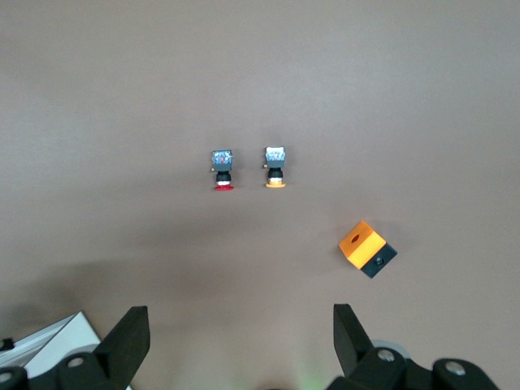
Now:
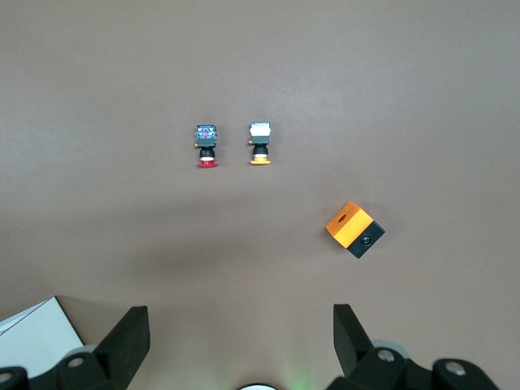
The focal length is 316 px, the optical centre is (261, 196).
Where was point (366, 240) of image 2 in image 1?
[378, 261]
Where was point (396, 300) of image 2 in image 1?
[406, 312]
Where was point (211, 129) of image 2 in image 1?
[227, 154]
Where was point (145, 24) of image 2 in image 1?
[159, 51]
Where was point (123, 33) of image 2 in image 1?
[138, 60]
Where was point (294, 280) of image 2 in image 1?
[308, 295]
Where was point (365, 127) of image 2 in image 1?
[378, 149]
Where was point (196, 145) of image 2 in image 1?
[212, 170]
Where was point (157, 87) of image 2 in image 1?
[173, 112]
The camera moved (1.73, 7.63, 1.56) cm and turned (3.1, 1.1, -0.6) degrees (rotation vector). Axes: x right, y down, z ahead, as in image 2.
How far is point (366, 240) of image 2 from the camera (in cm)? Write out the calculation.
Match in image 1: (378, 261)
Lens distortion: small
Without the rotation = (378, 261) rotated by (-3.1, -1.1, 0.6) degrees = (372, 280)
Parallax in y = 280 − 240 = 40 px
Pixels from centre = 280 − 196 = 84 px
Depth = (focal length × move down − pixels from centre × move ahead) / parallax = (316 × 7.63 − 84 × 1.56) / 40 = (2411.08 − 131.04) / 40 = 2280.04 / 40 = 57.0 cm
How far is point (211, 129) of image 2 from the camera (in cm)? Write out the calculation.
Match in image 1: (227, 154)
Lens distortion: small
Without the rotation = (227, 154) rotated by (-3.1, -1.1, 0.6) degrees = (221, 171)
Parallax in y = 171 − 129 = 42 px
Pixels from centre = 171 − 196 = -25 px
Depth = (focal length × move down − pixels from centre × move ahead) / parallax = (316 × 7.63 − (-25) × 1.56) / 42 = (2411.08 − (-39)) / 42 = 2450.08 / 42 = 58.3 cm
